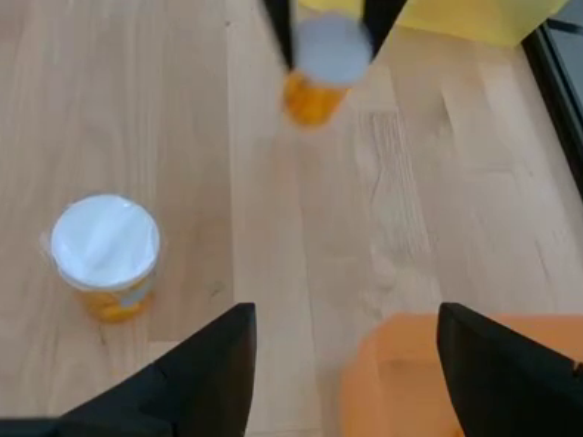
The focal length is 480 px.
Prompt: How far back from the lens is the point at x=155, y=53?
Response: Looks like 35.6 centimeters.

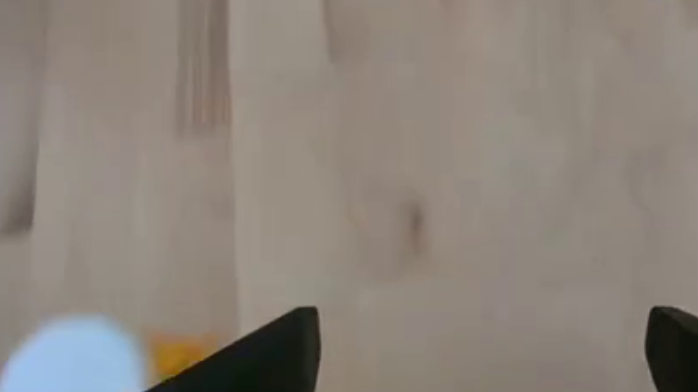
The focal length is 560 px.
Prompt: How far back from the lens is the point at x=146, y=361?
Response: Looks like 15.9 centimeters.

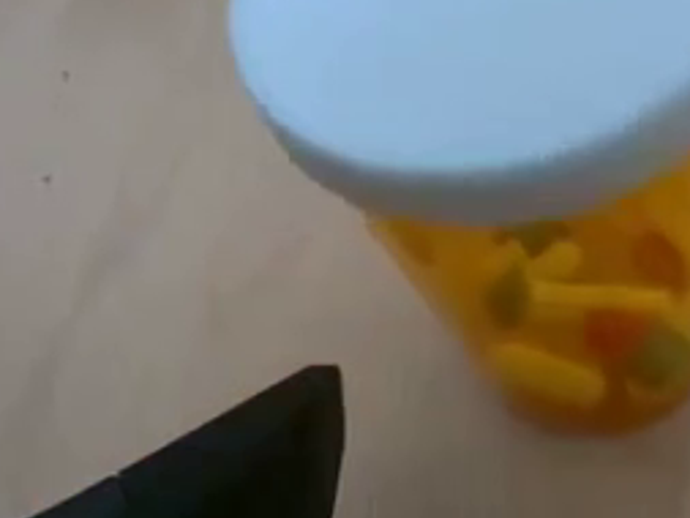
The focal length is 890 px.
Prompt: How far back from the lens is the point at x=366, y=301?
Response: Looks like 13.1 centimeters.

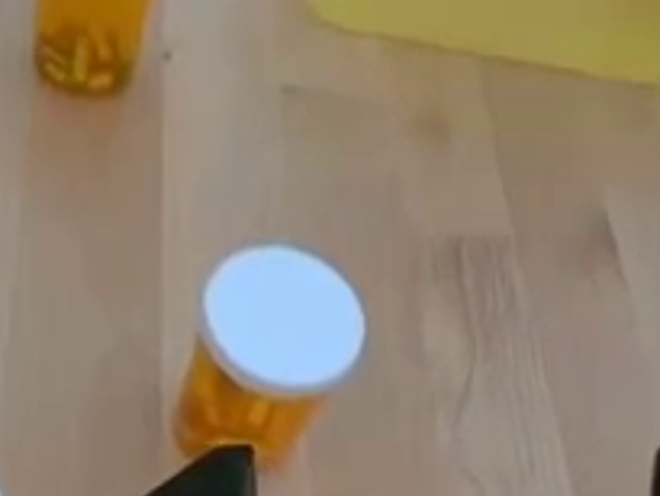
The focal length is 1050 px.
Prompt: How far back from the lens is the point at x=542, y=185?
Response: Looks like 43.8 centimeters.

